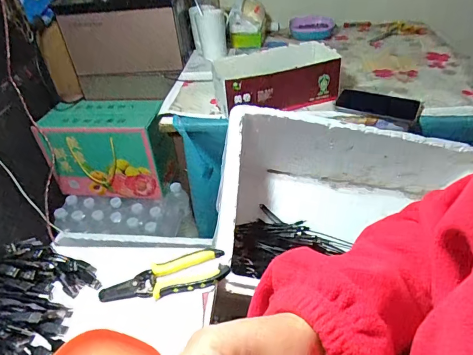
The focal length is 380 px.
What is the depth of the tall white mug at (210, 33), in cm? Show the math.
Edges: (206, 5), (210, 61)
Real span: about 15.7 cm
Span in pixels = sqrt((210 - 206)^2 + (61 - 5)^2) = 56 px
Depth = focal length * real span / span in pixels = 380 * 15.7 / 56 = 106.5 cm
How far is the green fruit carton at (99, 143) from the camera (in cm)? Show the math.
Edges: (51, 145), (174, 145)
Real span: about 35.4 cm
Span in pixels = 174 - 51 = 123 px
Depth = focal length * real span / span in pixels = 380 * 35.4 / 123 = 109.4 cm
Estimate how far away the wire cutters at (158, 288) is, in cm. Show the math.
Edges: (102, 302), (227, 265)
Real span: about 17.6 cm
Span in pixels = sqrt((227 - 102)^2 + (302 - 265)^2) = 130 px
Depth = focal length * real span / span in pixels = 380 * 17.6 / 130 = 51.4 cm
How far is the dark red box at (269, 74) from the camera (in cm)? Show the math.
Edges: (215, 91), (340, 67)
Real span: about 28.2 cm
Span in pixels = sqrt((340 - 215)^2 + (91 - 67)^2) = 127 px
Depth = focal length * real span / span in pixels = 380 * 28.2 / 127 = 84.4 cm
